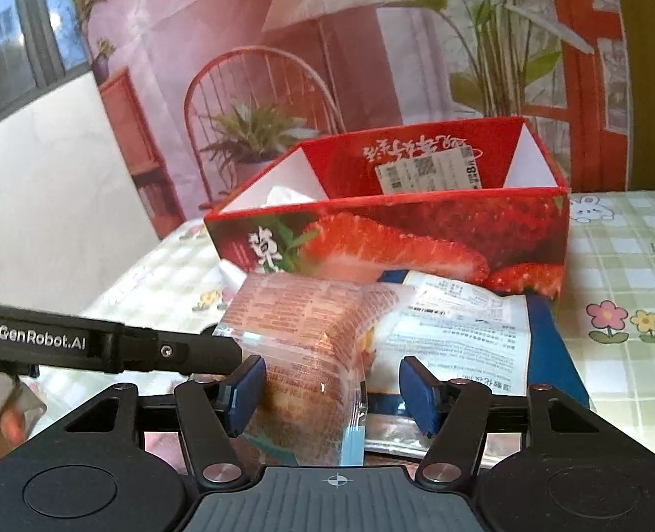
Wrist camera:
Operator: How far is the surface at (61,237) from where the picture was taken? A rough figure will do. Say it as you would aloud.
Robot: One hundred three centimetres.
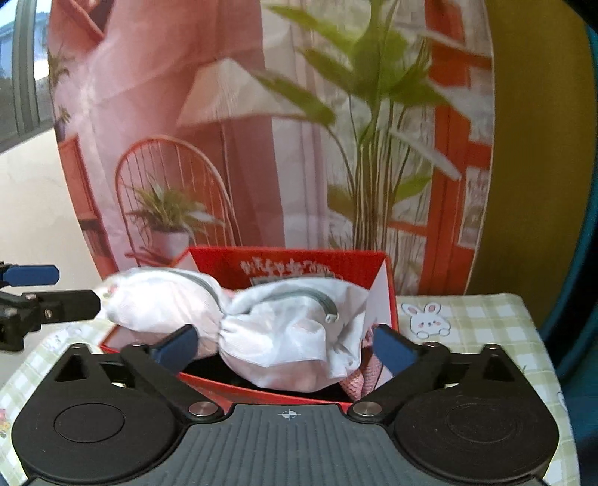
Operator: How far is the surface at (113,175) from where the picture was taken? A rough figure will do. Say it as you would aloud.
Robot: Sixty-eight centimetres.
